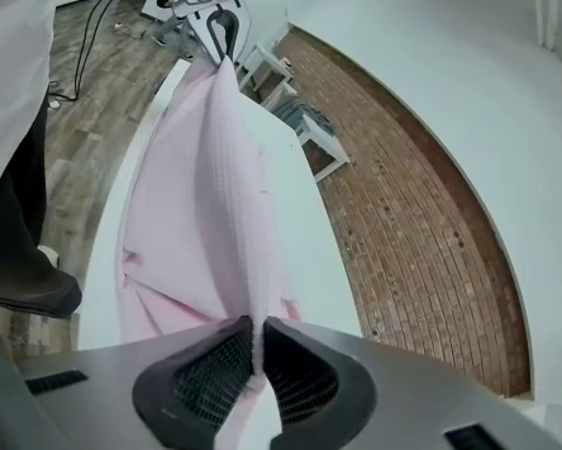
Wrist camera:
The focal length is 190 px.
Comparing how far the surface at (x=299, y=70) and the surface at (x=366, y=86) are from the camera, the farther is the surface at (x=299, y=70).
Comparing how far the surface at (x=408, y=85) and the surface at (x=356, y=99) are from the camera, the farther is the surface at (x=356, y=99).
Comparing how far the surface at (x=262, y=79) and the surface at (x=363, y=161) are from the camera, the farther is the surface at (x=262, y=79).
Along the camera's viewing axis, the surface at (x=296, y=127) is 5 feet out.
